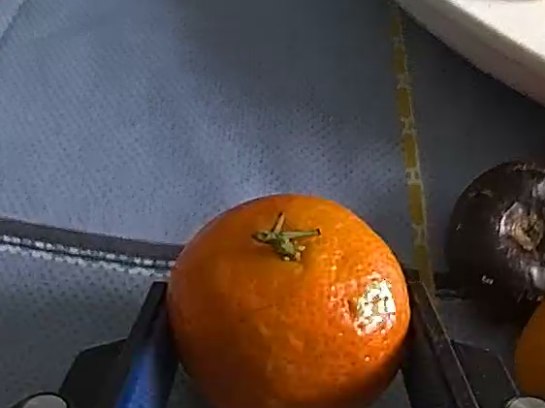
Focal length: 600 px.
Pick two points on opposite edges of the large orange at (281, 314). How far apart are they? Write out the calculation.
Actual size ≈ 4.3 cm
Edge pixels: (176, 341), (405, 284)
Apparent size = √((405 - 176)² + (341 - 284)²) = 236 px
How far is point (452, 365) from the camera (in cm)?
8.8
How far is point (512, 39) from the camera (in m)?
0.163
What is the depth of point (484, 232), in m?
0.143
